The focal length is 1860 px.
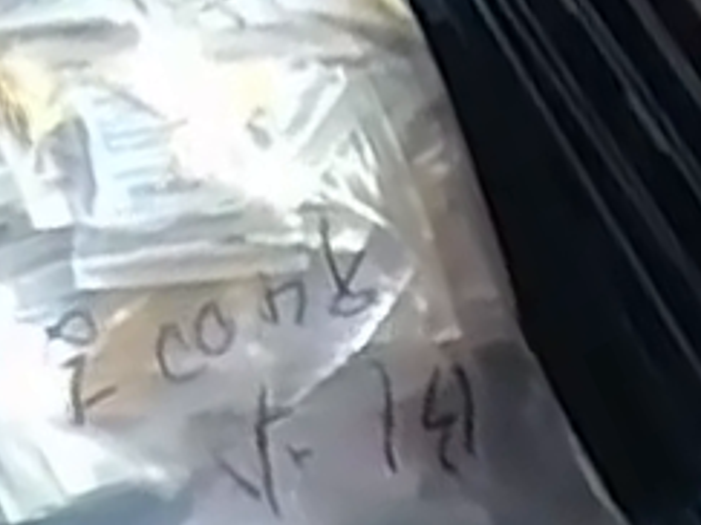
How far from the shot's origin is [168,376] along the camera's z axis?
0.36 metres

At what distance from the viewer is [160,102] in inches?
15.55

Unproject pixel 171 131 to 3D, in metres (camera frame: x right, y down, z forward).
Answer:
(-0.037, -0.027, 0.388)

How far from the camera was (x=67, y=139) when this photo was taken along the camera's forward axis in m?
0.39

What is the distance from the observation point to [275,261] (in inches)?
14.68

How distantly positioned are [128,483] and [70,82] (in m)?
0.10

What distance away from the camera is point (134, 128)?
1.277ft

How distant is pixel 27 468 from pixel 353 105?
0.11 meters

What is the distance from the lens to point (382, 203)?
38.3 centimetres

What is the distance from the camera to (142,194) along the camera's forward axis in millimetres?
379

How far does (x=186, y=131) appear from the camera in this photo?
38.9 centimetres

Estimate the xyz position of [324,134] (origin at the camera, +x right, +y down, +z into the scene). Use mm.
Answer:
(-6, -27, 396)

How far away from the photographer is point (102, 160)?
384 millimetres

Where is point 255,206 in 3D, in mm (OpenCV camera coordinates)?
(-19, -11, 379)

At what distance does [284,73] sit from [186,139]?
0.116ft
